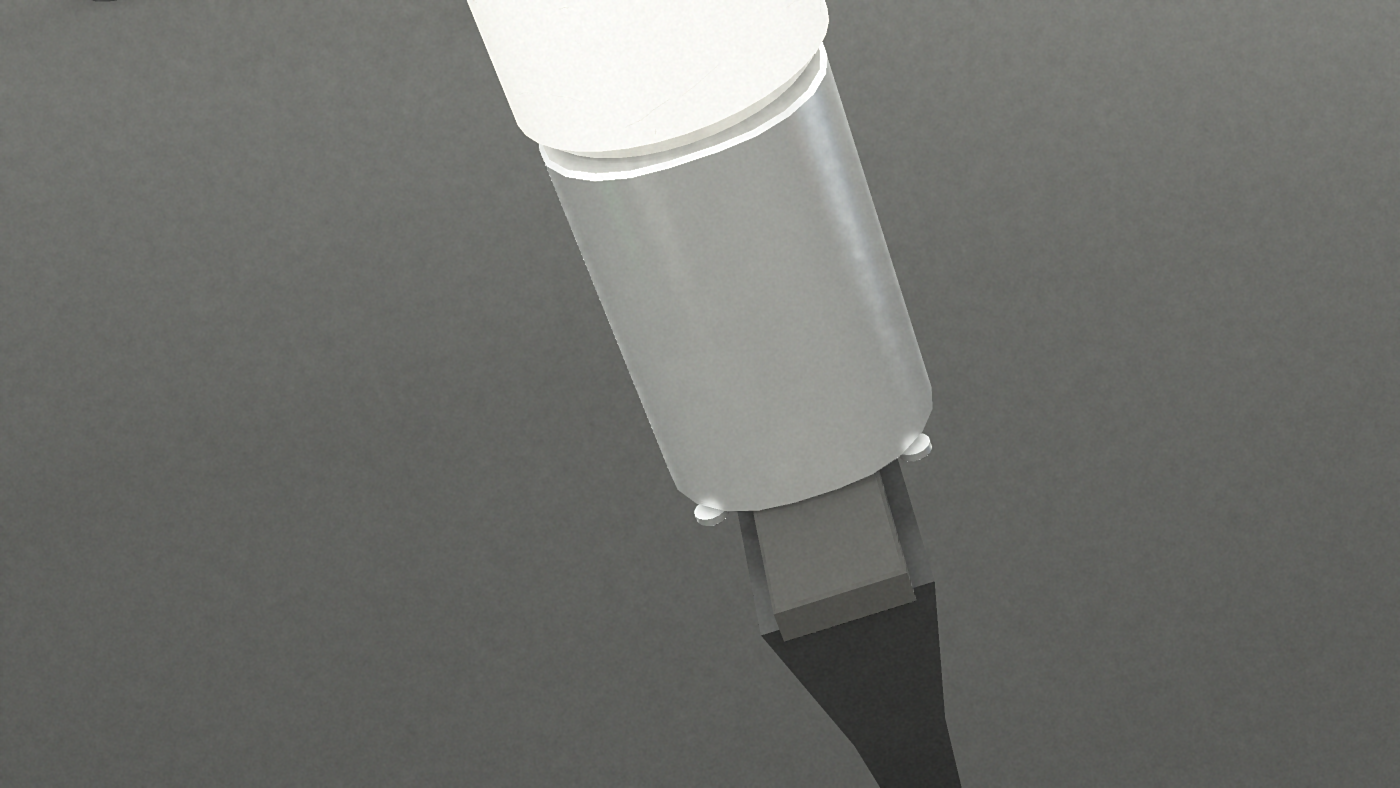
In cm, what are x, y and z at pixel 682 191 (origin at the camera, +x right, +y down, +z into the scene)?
(-0.2, -2.6, 29.2)

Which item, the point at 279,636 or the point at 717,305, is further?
the point at 279,636

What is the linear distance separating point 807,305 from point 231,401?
34.54 inches

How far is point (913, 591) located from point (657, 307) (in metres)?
0.051

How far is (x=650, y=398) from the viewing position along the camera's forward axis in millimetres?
319

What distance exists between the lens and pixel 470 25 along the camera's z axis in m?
1.910

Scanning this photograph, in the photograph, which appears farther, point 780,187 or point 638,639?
point 638,639

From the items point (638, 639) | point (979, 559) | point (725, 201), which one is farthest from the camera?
point (979, 559)

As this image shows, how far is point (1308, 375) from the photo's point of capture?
1.152 meters

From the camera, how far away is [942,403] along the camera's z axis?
3.694 feet

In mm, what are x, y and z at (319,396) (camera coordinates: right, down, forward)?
(-193, 1, 1149)

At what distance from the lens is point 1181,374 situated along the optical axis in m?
1.156

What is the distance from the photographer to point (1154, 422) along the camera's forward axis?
1.099m

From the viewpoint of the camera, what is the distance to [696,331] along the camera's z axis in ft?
0.999

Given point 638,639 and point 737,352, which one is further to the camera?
point 638,639

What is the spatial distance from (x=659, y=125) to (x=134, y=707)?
63.0 cm

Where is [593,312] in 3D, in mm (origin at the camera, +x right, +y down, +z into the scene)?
(-59, -45, 1256)

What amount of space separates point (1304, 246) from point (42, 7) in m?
1.176

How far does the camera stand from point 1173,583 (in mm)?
942

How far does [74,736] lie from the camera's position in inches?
33.18

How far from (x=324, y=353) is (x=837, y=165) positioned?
3.051ft

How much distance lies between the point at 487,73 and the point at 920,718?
1462 mm

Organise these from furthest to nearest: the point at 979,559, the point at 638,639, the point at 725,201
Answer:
the point at 979,559 > the point at 638,639 > the point at 725,201
